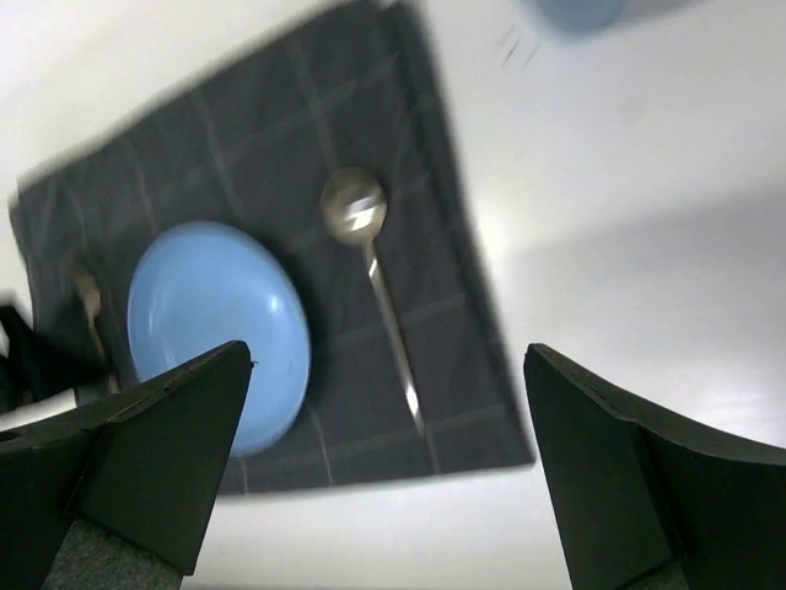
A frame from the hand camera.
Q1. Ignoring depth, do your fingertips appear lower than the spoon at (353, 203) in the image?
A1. Yes.

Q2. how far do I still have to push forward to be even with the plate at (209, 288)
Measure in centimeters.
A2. 20.3 centimeters more.

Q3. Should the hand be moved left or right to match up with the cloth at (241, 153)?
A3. Left, no doubt.

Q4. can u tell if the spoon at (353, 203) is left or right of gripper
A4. It's left for the spoon at (353, 203).

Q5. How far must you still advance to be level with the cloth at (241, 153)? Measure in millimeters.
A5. About 268 millimeters along the axis.

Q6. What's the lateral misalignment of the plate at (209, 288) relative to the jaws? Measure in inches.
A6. Best guess: 6.8 inches left.

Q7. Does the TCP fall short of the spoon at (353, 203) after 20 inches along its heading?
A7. No

